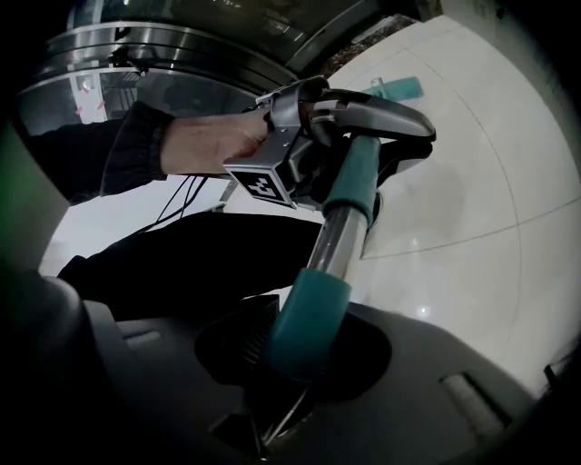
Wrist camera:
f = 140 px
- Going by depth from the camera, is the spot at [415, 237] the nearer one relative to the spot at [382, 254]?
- Yes
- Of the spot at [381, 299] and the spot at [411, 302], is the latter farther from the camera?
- No
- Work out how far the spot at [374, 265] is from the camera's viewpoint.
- 0.459 m
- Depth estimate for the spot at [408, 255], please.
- 0.373 m
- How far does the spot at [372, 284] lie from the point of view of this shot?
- 0.464 m
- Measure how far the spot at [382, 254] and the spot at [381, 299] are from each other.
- 0.174 m
